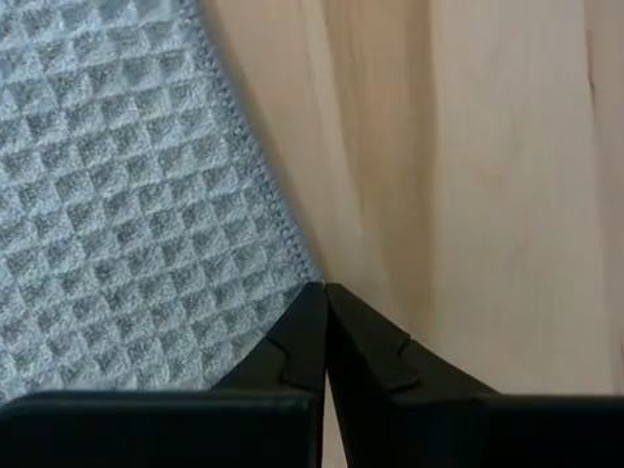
| measured depth of the surface at (350,50) | 10.4cm |
| viewer distance to the surface at (150,199) | 9.5cm |
| greater camera distance (the surface at (521,260), the surface at (126,381)) | the surface at (521,260) |
| the surface at (63,194) depth value | 8.9cm |
